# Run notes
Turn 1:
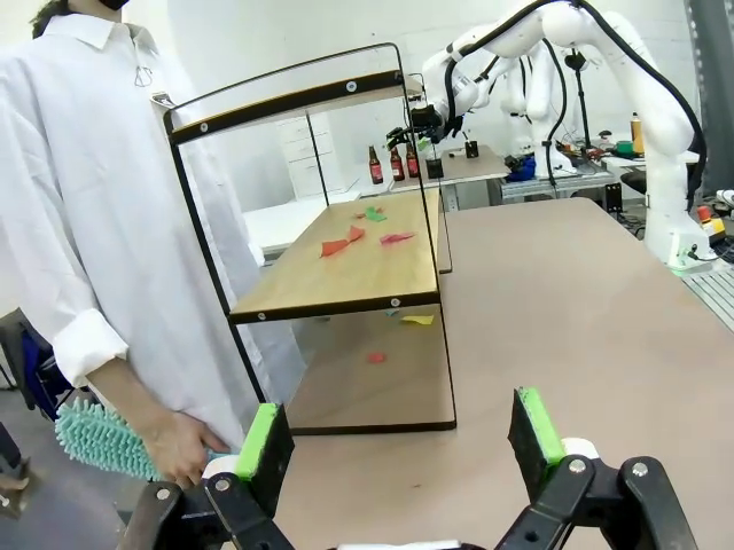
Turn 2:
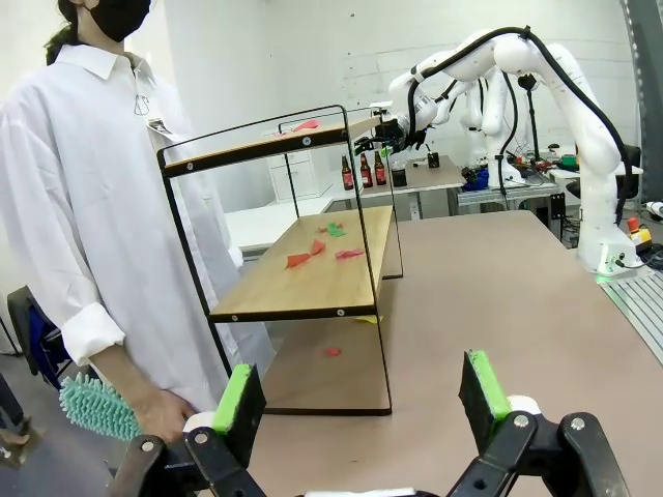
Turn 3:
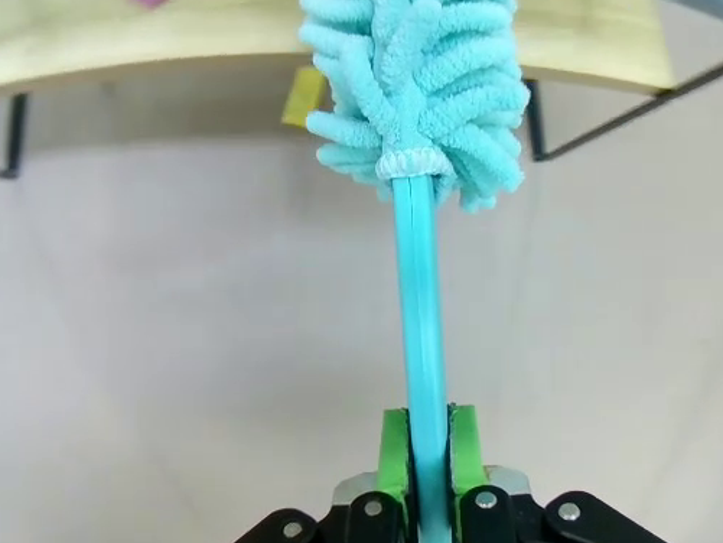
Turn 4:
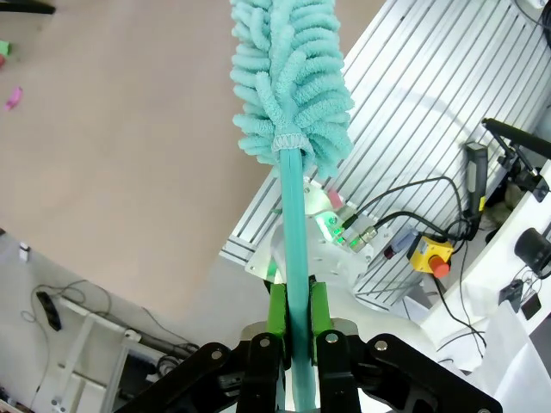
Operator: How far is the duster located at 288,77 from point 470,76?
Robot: Somewhere around 57.7 cm.
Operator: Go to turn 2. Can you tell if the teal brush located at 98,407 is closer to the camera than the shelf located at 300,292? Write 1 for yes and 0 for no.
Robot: 0
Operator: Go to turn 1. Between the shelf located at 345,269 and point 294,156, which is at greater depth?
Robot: Point 294,156.
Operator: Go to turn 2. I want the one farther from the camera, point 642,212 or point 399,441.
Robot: Point 642,212 is further.
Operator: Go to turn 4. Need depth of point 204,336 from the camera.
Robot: Somewhere near 178.9 cm.
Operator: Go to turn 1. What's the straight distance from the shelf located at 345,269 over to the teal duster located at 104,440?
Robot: Roughly 45.8 cm.
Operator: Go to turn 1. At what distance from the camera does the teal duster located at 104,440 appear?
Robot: That's 50.5 cm.
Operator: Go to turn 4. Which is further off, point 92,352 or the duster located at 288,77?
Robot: Probably point 92,352.
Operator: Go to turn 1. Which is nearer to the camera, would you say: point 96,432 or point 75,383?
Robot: Looks like point 75,383.
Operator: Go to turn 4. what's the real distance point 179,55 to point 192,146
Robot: I'd say 12.4 cm.
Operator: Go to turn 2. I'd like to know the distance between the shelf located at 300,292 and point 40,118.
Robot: Looks like 46.7 cm.
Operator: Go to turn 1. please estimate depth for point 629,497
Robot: About 7.8 cm from the camera.
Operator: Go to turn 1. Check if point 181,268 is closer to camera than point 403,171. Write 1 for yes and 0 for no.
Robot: 1
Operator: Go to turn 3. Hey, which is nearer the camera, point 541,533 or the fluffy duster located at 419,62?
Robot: Point 541,533, by the look of it.
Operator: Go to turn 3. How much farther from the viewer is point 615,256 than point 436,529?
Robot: Just about 26.6 cm.
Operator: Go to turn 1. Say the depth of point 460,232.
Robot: About 95.7 cm from the camera.
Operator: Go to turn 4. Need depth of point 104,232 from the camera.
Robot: 45.6 cm, roughly.
